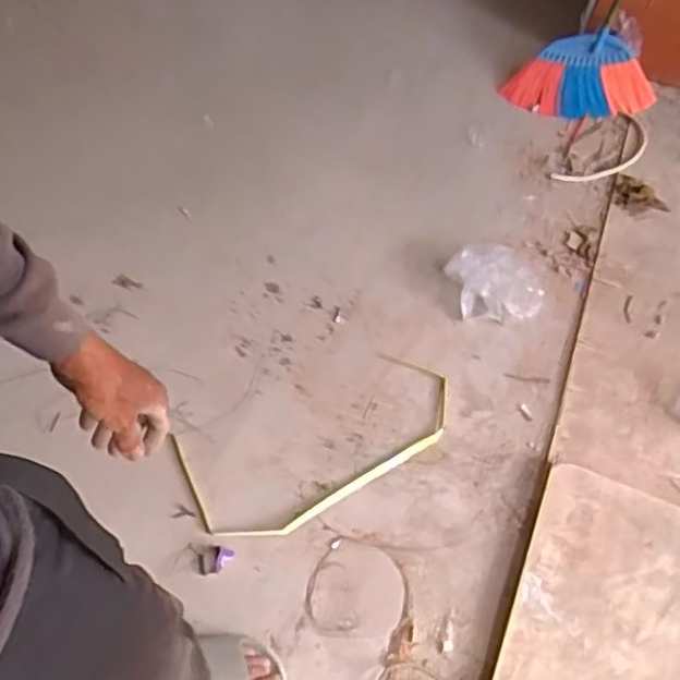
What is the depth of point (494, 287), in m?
1.403
